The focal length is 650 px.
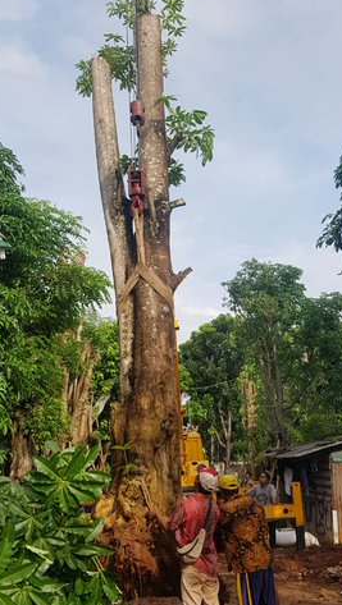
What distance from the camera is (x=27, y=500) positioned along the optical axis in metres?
3.22

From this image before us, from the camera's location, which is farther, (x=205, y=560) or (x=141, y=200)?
(x=141, y=200)

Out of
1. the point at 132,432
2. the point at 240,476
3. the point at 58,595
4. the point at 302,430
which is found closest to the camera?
the point at 58,595

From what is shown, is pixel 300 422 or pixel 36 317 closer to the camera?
pixel 36 317

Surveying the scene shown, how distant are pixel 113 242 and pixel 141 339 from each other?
4.58 feet

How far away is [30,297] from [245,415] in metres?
15.7

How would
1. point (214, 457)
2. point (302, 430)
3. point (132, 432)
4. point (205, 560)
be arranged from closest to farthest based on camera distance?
point (205, 560) < point (132, 432) < point (302, 430) < point (214, 457)

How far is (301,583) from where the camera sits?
8.99 m

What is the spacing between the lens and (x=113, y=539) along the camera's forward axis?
6.40 metres

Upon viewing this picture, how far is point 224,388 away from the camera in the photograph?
94.0 ft

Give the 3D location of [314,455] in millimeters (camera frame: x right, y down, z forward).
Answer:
(3298, 3534, 14690)

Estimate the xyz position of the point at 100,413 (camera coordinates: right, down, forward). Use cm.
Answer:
(-247, 391, 2251)

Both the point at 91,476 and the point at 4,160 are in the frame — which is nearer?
the point at 91,476

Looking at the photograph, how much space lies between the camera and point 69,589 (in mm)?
3212

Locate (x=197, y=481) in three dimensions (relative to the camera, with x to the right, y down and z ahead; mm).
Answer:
(237, 1578, 5618)

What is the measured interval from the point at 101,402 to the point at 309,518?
8.17 m

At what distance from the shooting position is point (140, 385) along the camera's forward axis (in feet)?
23.9

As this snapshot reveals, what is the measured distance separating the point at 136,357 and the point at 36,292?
679 cm

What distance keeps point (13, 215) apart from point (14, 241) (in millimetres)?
703

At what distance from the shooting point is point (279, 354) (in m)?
21.5

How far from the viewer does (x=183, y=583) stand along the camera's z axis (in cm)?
539

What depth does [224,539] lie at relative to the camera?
559 cm

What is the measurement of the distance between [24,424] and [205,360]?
619 inches
